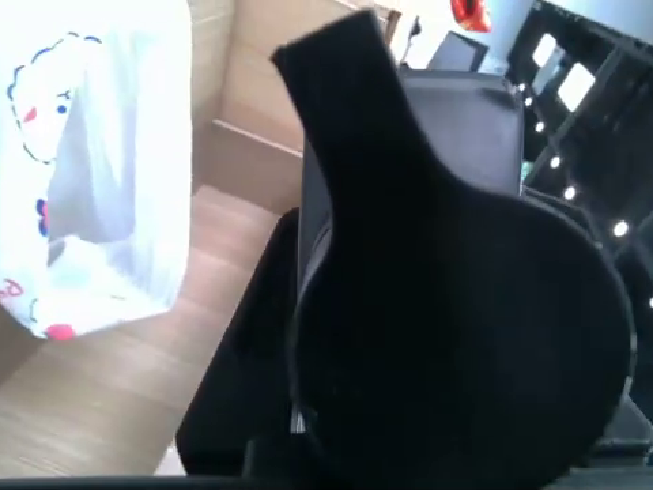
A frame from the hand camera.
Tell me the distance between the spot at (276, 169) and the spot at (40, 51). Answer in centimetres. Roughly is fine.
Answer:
60 centimetres.
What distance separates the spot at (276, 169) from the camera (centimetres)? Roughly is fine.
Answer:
86 centimetres.
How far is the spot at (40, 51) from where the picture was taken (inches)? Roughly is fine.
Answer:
10 inches.
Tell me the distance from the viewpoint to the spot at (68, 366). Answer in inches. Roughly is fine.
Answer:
22 inches.
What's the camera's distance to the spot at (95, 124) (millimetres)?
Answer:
425 millimetres.
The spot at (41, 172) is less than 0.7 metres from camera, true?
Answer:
Yes.
